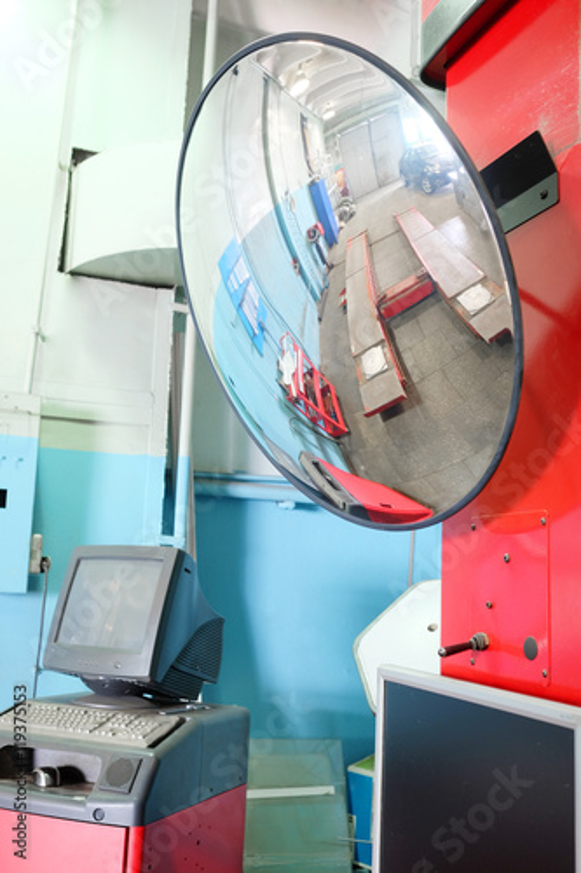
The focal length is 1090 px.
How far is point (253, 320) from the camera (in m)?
2.101
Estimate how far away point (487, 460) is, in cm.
170.5
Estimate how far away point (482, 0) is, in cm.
199.5
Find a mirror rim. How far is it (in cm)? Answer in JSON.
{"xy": [492, 227], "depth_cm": 158.3}
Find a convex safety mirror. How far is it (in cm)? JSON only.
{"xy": [349, 281], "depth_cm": 190.3}
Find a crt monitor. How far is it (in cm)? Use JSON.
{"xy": [135, 624], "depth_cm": 284.3}
